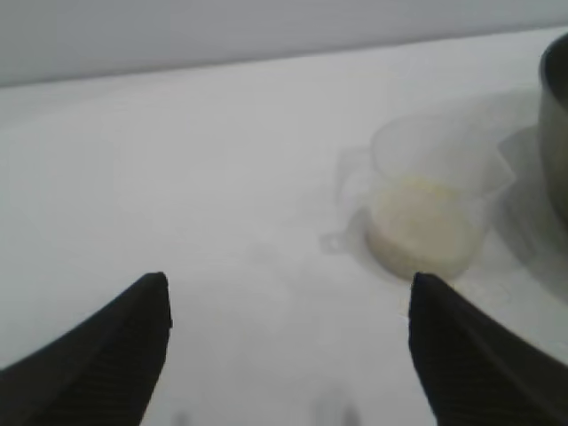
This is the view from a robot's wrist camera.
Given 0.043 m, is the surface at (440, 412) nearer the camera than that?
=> No.
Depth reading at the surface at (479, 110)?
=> Approx. 0.418 m.
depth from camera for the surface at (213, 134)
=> Approx. 0.396 m.
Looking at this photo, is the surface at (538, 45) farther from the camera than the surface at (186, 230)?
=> Yes.
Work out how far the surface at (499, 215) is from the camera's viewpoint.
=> Approx. 0.309 m.
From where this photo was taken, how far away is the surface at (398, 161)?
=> Approx. 0.360 m.
